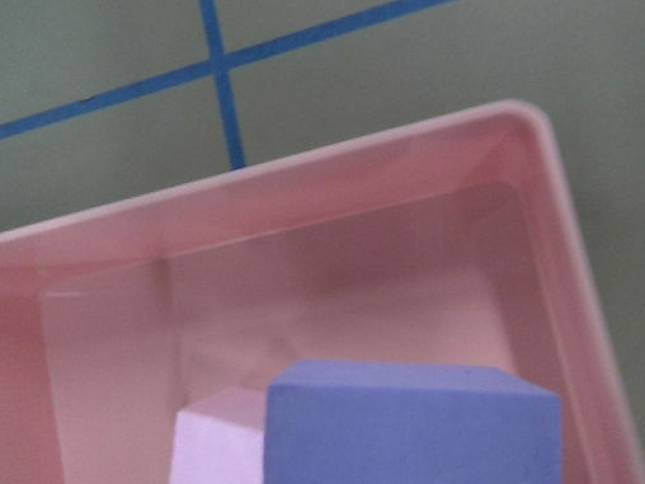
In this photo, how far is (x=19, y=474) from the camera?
0.346 meters

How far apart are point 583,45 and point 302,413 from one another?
26.3 cm

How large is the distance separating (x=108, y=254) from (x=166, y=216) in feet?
0.248

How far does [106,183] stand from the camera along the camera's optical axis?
1.231 ft

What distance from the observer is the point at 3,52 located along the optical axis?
406 mm

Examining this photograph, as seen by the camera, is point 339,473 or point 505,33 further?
point 505,33

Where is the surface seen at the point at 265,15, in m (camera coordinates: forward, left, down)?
(0.348, 0.033, -0.134)

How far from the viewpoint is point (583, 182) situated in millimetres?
289

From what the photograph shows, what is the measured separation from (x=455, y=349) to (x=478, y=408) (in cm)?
20.0

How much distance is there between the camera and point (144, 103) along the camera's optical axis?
37.0cm

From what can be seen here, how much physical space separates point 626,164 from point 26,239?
289 mm

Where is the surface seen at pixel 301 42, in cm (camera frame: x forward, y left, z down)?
(34.0, 1.2, -11.6)

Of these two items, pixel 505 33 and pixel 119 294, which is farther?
pixel 119 294

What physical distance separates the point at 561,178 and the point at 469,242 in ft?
0.356

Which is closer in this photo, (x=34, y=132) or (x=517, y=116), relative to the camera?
(x=517, y=116)

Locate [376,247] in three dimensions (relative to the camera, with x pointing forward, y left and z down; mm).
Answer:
(318, -29, 3)

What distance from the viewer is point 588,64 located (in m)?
0.291

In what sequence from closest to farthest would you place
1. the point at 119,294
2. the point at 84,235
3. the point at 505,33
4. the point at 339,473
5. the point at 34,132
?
the point at 339,473
the point at 84,235
the point at 505,33
the point at 119,294
the point at 34,132

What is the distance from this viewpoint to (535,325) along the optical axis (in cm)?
29.1

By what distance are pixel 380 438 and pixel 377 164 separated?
152mm

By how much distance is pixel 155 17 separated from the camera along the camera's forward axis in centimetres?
37.1

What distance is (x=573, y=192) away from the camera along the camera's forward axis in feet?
0.952

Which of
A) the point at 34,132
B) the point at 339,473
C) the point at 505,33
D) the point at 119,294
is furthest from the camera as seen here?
the point at 34,132
